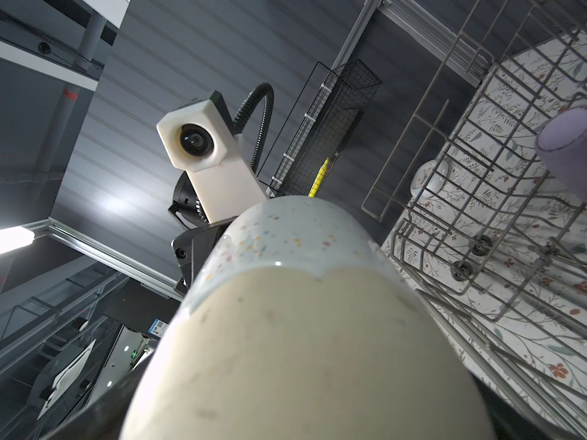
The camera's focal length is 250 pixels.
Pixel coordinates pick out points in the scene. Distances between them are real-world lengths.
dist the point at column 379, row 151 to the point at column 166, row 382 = 0.813 m
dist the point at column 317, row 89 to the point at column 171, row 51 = 0.420 m
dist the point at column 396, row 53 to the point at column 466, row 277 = 0.637 m
